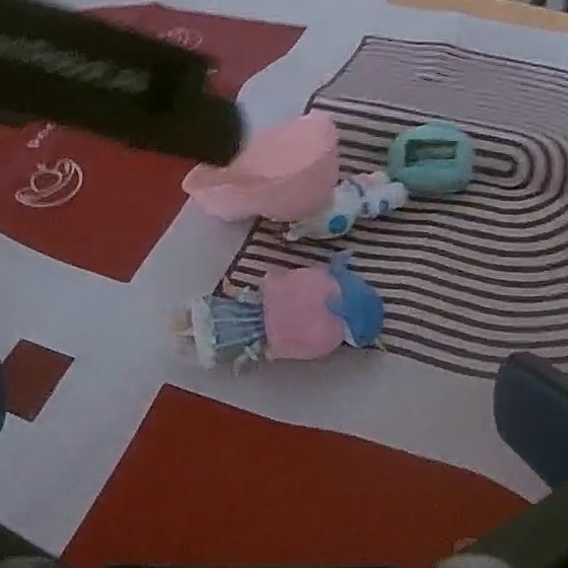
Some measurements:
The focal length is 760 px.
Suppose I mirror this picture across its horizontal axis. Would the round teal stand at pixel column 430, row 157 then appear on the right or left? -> right
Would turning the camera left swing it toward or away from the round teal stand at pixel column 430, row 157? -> away from
